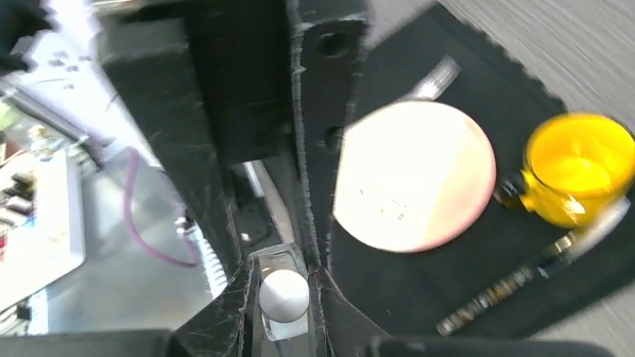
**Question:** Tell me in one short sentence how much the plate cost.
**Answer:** I can't tell the plate's price from a photo.

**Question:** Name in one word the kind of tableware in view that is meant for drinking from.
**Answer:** Cup

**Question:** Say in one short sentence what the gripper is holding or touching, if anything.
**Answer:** A small, round white object is between the gripper's fingertips.

**Question:** Checking: how far is the point at (282, 294) from my camera right now? (in millimetres) Answer in JSON.
**Answer:** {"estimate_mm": 122}

